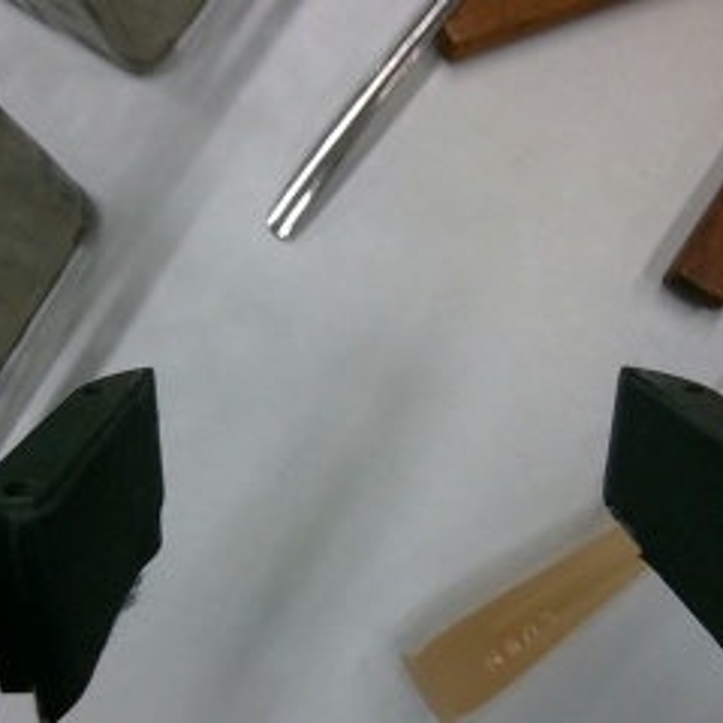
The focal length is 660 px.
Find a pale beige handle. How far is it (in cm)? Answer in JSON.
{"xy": [486, 649], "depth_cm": 15.6}
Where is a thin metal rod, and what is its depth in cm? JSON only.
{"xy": [308, 182], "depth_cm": 18.9}
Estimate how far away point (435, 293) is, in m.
0.181
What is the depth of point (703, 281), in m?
0.165
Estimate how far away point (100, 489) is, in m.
0.076
